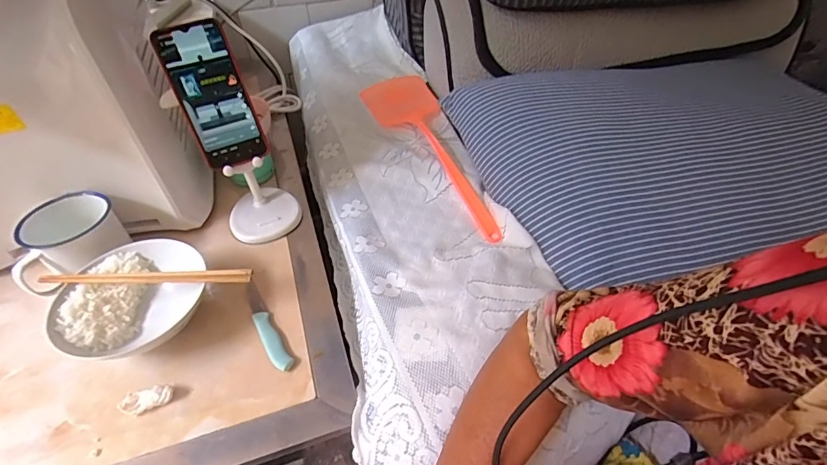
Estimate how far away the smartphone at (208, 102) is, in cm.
50.5
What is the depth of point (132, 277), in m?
0.464
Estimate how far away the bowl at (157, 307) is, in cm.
48.5
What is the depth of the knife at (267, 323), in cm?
49.2
